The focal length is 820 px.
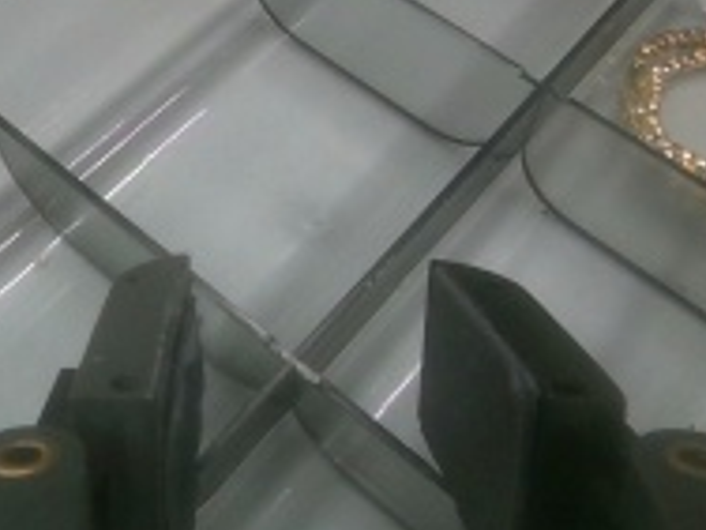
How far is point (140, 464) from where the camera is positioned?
0.069m

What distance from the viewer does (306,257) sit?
13.7 cm

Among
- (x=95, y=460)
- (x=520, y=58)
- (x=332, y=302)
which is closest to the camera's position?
(x=95, y=460)

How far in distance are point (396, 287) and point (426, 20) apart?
43 mm

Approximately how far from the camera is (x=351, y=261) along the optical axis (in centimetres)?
13.8

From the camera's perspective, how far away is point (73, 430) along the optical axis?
0.221ft

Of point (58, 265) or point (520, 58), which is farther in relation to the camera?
point (520, 58)

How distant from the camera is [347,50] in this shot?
5.89 inches

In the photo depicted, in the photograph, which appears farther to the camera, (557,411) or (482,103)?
(482,103)

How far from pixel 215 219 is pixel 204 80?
30 millimetres

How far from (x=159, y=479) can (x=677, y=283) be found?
0.104 m

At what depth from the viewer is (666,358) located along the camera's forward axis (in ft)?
0.452

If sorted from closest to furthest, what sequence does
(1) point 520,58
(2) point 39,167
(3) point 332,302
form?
(2) point 39,167
(3) point 332,302
(1) point 520,58

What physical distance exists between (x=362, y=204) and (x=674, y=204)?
5.2 cm

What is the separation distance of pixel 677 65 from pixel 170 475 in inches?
5.24

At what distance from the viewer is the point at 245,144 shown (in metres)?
0.145

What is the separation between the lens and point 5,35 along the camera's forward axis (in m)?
0.150

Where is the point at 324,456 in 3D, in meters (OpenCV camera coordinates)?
(-0.004, 0.028, 0.120)

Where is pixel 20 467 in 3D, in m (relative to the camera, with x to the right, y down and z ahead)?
(-0.027, 0.016, 0.062)

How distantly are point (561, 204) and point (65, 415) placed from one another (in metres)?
0.102

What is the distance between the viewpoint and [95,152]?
14.0cm

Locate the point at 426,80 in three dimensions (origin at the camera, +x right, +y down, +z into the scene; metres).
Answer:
(0.012, -0.031, 0.143)
